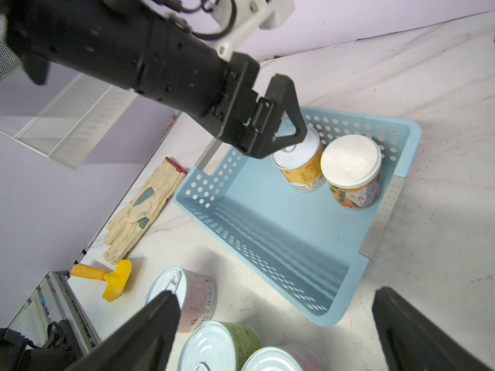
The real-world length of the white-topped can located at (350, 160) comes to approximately 9 cm.
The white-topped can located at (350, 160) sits 24 cm from the camera.
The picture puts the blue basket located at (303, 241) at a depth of 29 cm.
